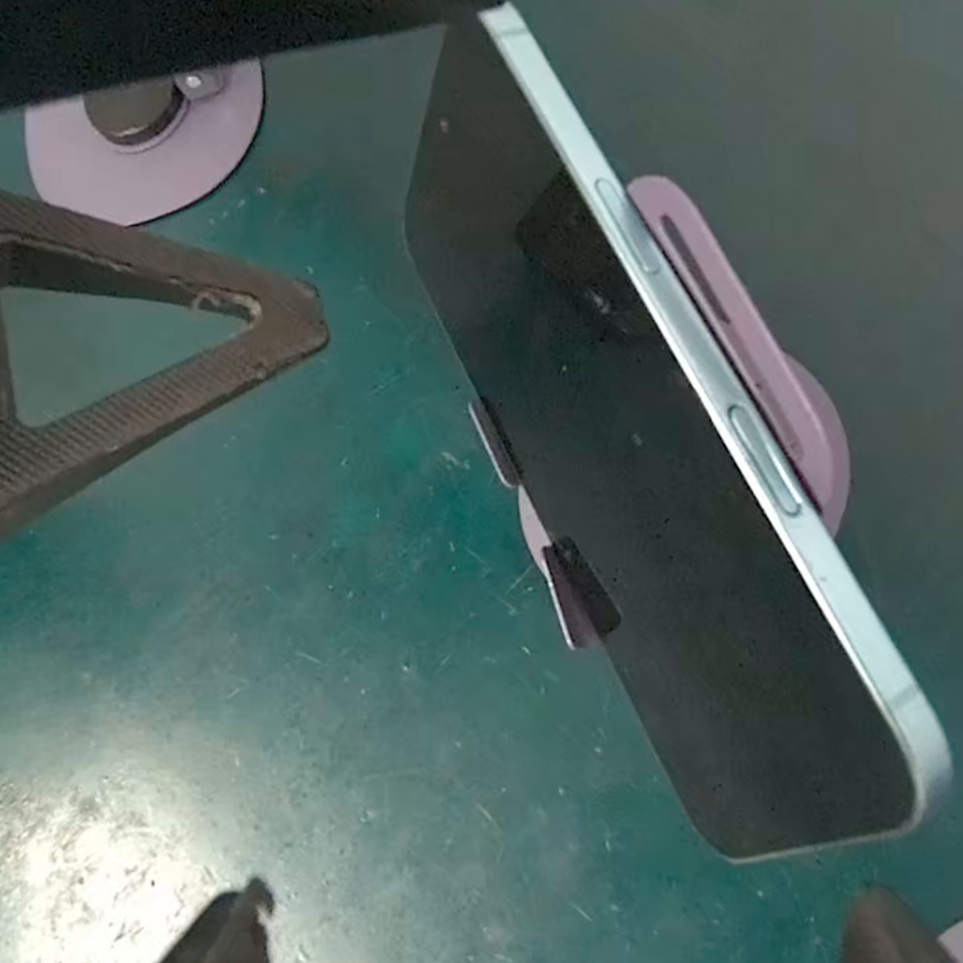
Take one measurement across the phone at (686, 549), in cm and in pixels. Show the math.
Physical size ≈ 14.4 cm
Endpoints: (433, 91), (847, 841)
Size in the image = √((847 − 433)² + (841 − 91)²) = 857 px
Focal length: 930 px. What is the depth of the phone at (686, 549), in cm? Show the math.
Distance from the camera = focal length × physical size / size in the image = 930 × 14.4 / 857 = 15.6 cm
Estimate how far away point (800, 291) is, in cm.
25.8
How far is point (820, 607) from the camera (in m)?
0.131
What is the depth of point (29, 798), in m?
0.256
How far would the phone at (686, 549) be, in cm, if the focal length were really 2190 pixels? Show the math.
Distance from the camera = focal length × physical size / size in the image = 2190 × 14.4 / 857 = 36.8 cm
